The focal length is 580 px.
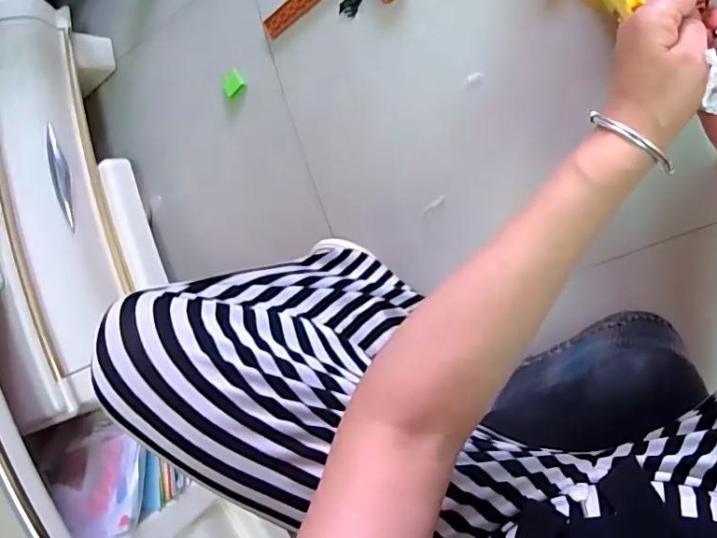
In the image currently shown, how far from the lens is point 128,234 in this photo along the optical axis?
0.81 meters

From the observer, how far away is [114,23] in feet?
2.97

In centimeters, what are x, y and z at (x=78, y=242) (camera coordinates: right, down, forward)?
(-39.3, -3.6, 72.4)

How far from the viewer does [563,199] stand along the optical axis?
0.29m

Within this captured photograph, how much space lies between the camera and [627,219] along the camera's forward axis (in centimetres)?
61.1

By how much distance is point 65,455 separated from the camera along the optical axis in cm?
77.7

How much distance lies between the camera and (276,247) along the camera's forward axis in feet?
2.72

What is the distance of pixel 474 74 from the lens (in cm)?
67.5

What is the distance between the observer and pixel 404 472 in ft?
0.91

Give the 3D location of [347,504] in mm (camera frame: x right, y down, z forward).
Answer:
(-10, 109, 256)

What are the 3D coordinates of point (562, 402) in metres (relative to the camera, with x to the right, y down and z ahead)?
(0.184, 0.125, 0.494)

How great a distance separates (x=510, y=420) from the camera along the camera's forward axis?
1.709 ft
